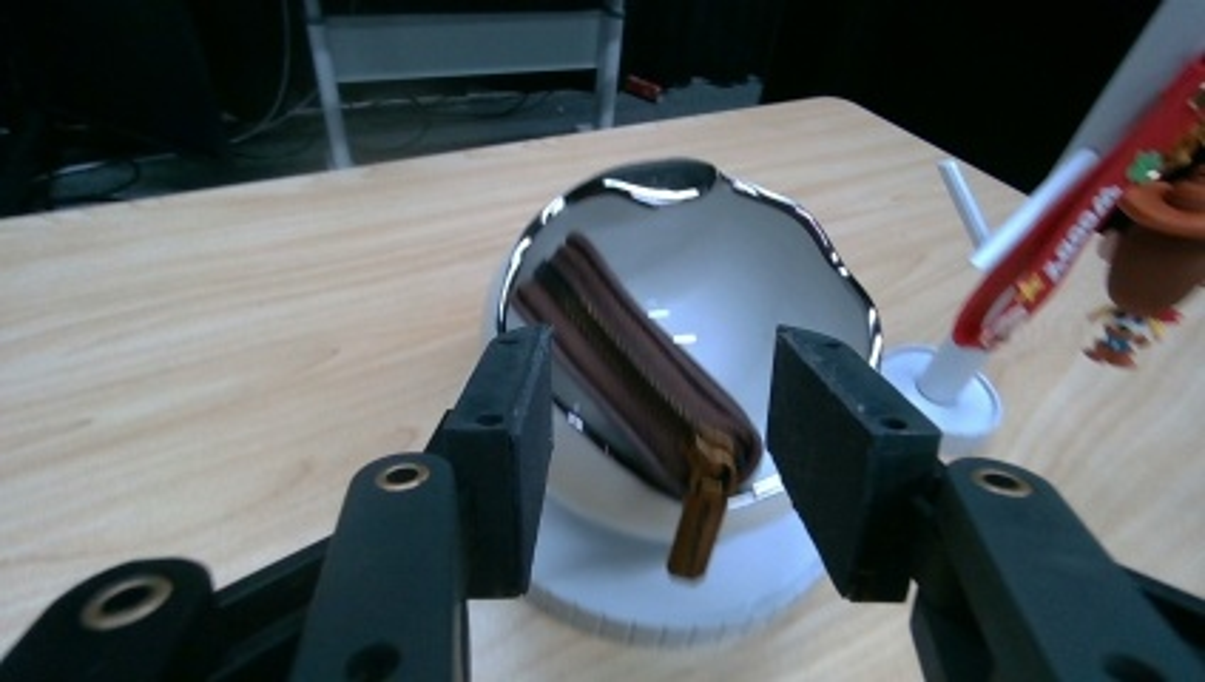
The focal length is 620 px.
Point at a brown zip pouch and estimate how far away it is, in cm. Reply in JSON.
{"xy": [692, 439], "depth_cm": 13.9}
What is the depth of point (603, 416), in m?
0.157
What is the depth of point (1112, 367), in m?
0.346
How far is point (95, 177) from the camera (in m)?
1.514
